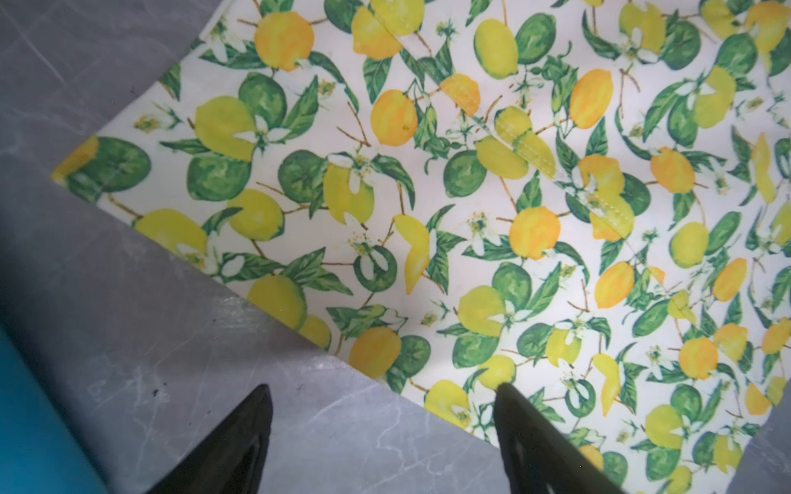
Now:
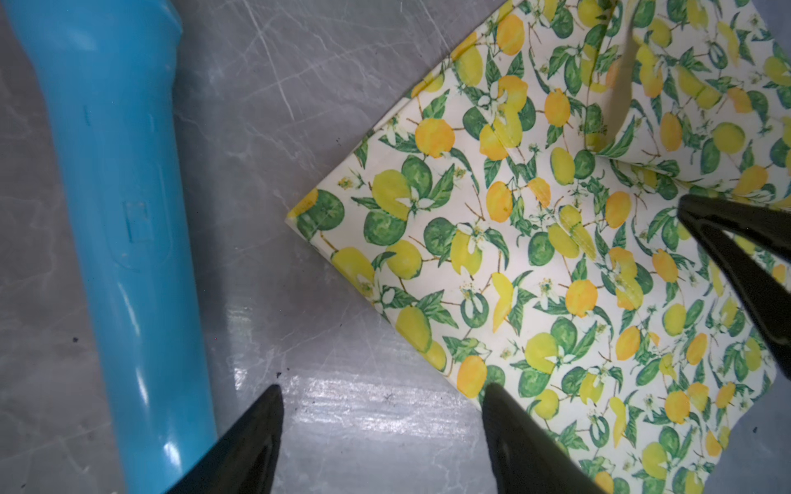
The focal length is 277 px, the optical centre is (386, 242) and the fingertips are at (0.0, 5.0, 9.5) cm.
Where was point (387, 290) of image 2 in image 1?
[232, 259]
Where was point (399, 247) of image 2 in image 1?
[246, 199]
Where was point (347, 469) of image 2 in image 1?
[273, 471]
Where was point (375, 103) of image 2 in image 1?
[168, 21]
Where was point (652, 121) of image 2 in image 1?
out of view
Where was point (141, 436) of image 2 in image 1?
out of view
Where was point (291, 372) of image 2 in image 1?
[169, 386]
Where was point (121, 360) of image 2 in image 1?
out of view
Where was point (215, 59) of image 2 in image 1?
out of view
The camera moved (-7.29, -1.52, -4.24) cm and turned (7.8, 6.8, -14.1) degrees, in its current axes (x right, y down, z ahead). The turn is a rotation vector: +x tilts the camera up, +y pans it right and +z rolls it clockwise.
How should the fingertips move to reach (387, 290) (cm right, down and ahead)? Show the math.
Match in image 1: (232, 259)
Lens distortion: small
Corrected for the turn = (232, 259) rotated by (-7.8, -6.8, 14.1) degrees = (180, 254)
Disparity in x = 180 - 387 = -207 px
Pixels from centre = 180 - 386 = -206 px
Depth = (focal length · move right - pixels from centre · move ahead) / disparity = (277 · (-7.29) - (-206) · (-4.24)) / (-207) = (-2019.33 - 873.44) / (-207) = -2892.77 / (-207) = 14.0 cm
Right of the camera = (x - centre x) · depth / focal length = (387 - 386) · 14.0 / 277 = 0.1 cm
Down from the camera = (y - centre y) · depth / focal length = (290 - 242) · 14.0 / 277 = 2.4 cm
From the fingertips = (right, down, depth) - fingertips = (0.1, 2.4, 14.0) - (0.0, 5.0, 9.5) = (0.1, -2.6, 4.5) cm
Between the fingers? no
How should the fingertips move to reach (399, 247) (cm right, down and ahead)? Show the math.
Match in image 1: (246, 199)
Lens distortion: small
Corrected for the turn = (246, 199) rotated by (-7.8, -6.8, 14.1) degrees = (217, 197)
Disparity in x = 217 - 399 = -182 px
Pixels from centre = 217 - 386 = -169 px
Depth = (focal length · move right - pixels from centre · move ahead) / disparity = (277 · (-7.29) - (-169) · (-4.24)) / (-182) = (-2019.33 - 716.56) / (-182) = -2735.89 / (-182) = 15.0 cm
Right of the camera = (x - centre x) · depth / focal length = (399 - 386) · 15.0 / 277 = 0.7 cm
Down from the camera = (y - centre y) · depth / focal length = (247 - 242) · 15.0 / 277 = 0.3 cm
From the fingertips = (right, down, depth) - fingertips = (0.7, 0.3, 15.0) - (0.0, 5.0, 9.5) = (0.7, -4.7, 5.5) cm
Between the fingers? no
